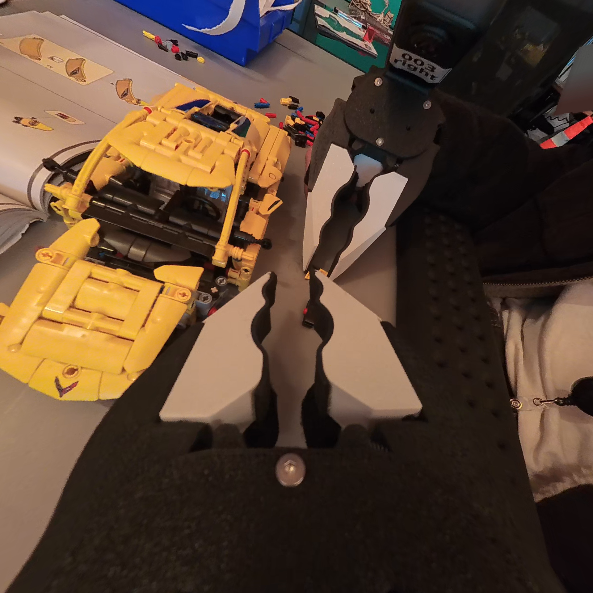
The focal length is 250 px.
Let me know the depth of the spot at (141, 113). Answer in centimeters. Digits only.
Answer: 15.4
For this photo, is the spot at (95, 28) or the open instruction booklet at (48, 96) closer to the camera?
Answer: open instruction booklet at (48, 96)
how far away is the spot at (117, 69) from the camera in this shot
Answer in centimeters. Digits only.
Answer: 27.6
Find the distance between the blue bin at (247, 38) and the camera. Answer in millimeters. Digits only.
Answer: 350
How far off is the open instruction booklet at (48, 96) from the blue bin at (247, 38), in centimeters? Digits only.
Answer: 27.8
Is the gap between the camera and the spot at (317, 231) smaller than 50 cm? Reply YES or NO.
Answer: YES
